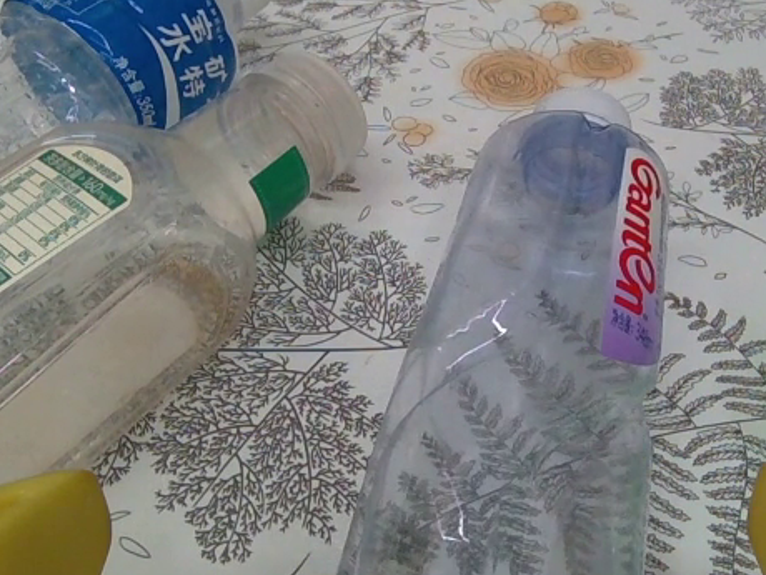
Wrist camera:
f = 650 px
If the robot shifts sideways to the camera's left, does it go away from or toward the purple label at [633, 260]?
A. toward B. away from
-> B
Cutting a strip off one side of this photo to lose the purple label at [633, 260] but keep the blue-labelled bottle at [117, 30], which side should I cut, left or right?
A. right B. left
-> A
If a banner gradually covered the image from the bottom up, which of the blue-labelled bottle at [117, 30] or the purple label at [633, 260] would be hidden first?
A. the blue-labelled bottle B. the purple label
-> B
